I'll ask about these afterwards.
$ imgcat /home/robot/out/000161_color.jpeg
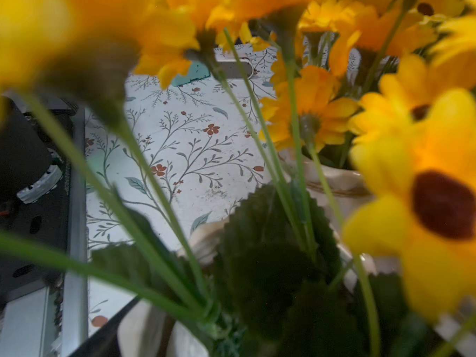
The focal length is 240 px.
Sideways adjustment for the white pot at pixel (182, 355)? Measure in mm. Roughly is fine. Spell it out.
left twenty-seven millimetres
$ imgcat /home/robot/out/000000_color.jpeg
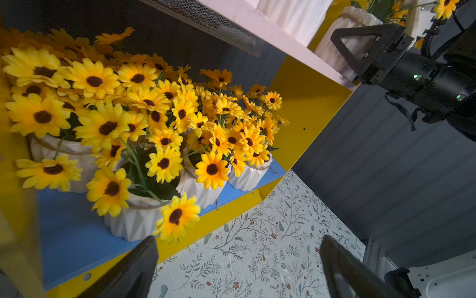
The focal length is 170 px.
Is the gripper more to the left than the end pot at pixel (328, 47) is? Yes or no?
yes
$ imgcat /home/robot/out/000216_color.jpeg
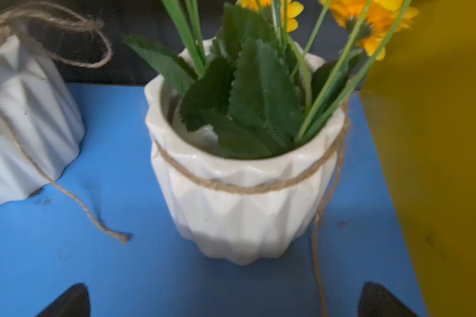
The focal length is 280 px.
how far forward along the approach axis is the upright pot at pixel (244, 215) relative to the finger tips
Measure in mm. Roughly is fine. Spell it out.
thirty millimetres
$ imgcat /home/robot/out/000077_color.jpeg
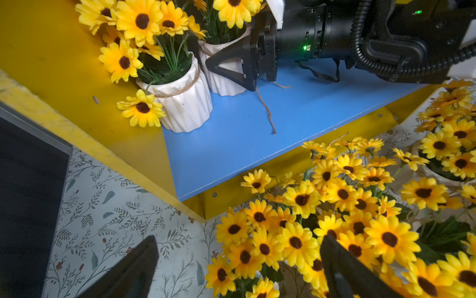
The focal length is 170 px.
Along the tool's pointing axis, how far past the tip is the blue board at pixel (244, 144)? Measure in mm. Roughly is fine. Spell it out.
one hundred fifty-seven millimetres
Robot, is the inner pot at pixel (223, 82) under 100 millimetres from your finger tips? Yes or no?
no
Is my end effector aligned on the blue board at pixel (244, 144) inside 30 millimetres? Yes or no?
yes
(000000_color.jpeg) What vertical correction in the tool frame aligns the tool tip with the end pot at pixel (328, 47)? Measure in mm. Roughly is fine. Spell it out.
up one hundred four millimetres
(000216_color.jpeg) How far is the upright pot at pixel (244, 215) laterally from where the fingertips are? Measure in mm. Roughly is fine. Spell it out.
right five millimetres
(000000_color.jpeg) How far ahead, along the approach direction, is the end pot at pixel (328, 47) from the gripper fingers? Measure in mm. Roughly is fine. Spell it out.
two hundred seventy-seven millimetres
